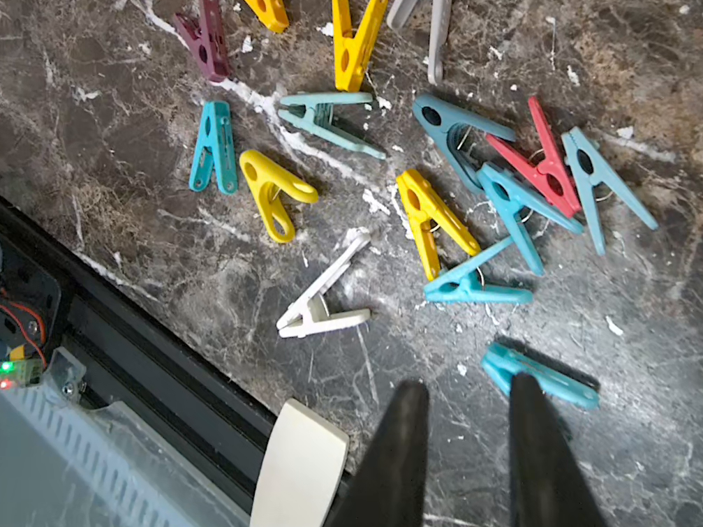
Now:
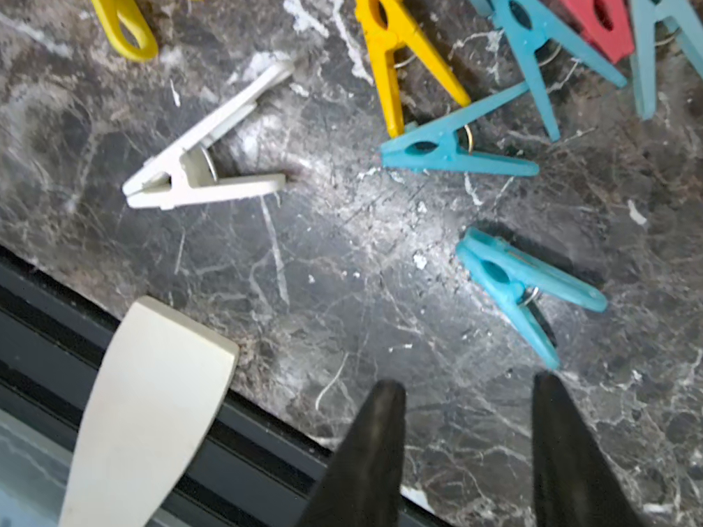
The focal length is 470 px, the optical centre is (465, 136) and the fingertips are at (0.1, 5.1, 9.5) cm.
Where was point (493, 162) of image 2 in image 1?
[499, 294]
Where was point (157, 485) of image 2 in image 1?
out of view
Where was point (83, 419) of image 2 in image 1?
[256, 490]
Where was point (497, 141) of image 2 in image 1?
[503, 276]
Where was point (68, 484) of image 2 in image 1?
out of view
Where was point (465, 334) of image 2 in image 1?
[500, 428]
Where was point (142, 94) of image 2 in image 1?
[287, 261]
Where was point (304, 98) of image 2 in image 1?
[378, 256]
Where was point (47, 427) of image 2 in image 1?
[236, 495]
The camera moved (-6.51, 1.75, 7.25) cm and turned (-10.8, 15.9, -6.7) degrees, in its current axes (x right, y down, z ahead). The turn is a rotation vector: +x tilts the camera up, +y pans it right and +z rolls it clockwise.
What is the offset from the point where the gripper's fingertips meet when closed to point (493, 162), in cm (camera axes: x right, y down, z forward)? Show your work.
In image 1: (499, 294)
Lens distortion: small
Corrected for the turn = (499, 294) rotated by (10.8, -15.9, 6.7) degrees = (355, 198)
Shift in x = 355 − 493 = -138 px
Pixels from centre = 355 − 465 = -110 px
Depth = (focal length × move right − pixels from centre × move ahead) ÷ shift = (470 × (-6.51) − (-110) × 7.25) ÷ (-138) = (-3059.7 − (-797.5)) ÷ (-138) = -2262.2 ÷ (-138) = 16.4 cm
Right of the camera = (x − centre x) × depth ÷ focal length = (493 − 465) × 16.4 ÷ 470 = 1.0 cm
Down from the camera = (y − centre y) × depth ÷ focal length = (162 − 136) × 16.4 ÷ 470 = 0.9 cm
Offset = (right, down, depth) − fingertips = (1.0, 0.9, 16.4) − (0.1, 5.1, 9.5) = (0.9, -4.2, 6.9) cm
Between the fingers? no
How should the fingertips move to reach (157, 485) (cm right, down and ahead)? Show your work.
In image 1: out of view, so can't triangulate
Depth ≈ 19.4 cm
Right of the camera ≈ -12.8 cm
Down from the camera ≈ 13.5 cm
Offset = (right, down, depth) − fingertips = (-12.8, 13.5, 19.4) − (0.1, 5.1, 9.5) = (-12.9, 8.4, 9.9) cm
Between the fingers? no
